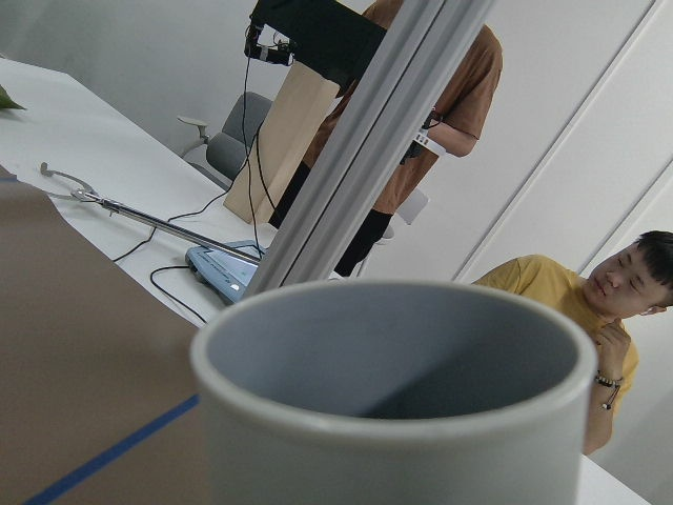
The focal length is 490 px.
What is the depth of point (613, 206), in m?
2.08
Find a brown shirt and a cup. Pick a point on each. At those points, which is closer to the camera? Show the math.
Brown shirt: at (464, 102), depth ≈ 153.4 cm
Cup: at (351, 391), depth ≈ 14.4 cm
Comparison: 14.4 < 153.4
Answer: cup
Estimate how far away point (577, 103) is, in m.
2.07
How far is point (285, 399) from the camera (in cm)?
13.5
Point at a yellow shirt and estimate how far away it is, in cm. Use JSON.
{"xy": [536, 278], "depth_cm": 139.6}
